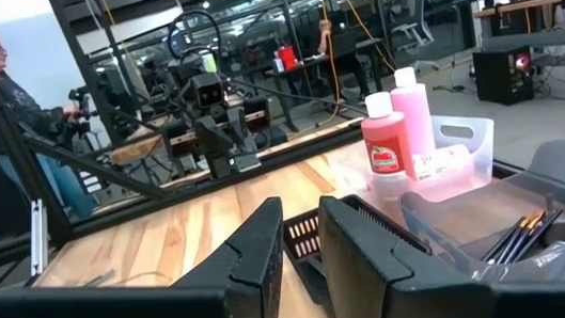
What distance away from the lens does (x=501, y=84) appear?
332.1cm

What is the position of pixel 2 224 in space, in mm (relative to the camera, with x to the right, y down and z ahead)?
(-2188, 514, 2647)

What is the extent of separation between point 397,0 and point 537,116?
7.432 feet

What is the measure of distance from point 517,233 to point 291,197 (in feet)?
1.122

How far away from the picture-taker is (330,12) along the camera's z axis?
407.2cm

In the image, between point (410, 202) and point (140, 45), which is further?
point (140, 45)

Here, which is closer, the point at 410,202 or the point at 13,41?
the point at 410,202

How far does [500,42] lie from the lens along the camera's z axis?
3.467 m

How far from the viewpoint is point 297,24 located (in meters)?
3.993

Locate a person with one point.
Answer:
(32, 108)

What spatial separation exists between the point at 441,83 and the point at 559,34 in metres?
1.508

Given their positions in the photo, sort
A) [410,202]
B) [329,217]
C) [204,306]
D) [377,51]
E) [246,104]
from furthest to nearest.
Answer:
[377,51] → [246,104] → [410,202] → [329,217] → [204,306]

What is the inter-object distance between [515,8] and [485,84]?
71.5 cm

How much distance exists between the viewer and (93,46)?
11.175 feet

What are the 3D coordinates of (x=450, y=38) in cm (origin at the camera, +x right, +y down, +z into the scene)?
(216.4, -155.3, 454.3)

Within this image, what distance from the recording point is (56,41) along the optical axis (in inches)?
113.51

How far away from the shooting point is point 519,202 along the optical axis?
0.380 metres

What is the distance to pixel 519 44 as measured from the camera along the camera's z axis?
323.2cm
